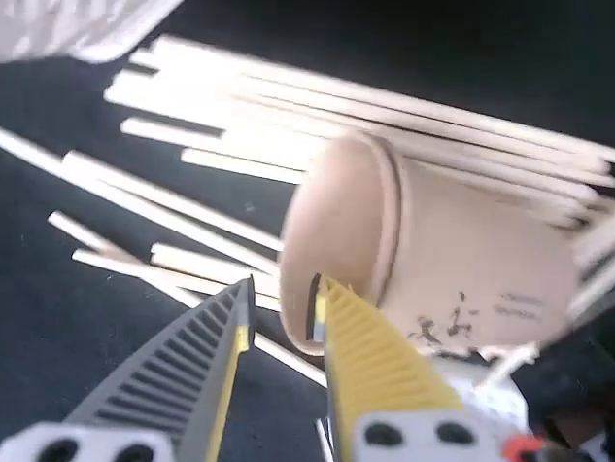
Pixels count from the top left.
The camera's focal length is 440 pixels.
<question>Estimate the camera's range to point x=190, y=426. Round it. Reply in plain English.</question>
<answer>I'd say 3 inches.</answer>
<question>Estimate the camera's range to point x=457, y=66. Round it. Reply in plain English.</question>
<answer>I'd say 7 inches.</answer>
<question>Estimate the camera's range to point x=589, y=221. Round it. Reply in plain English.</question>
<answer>I'd say 8 inches.</answer>
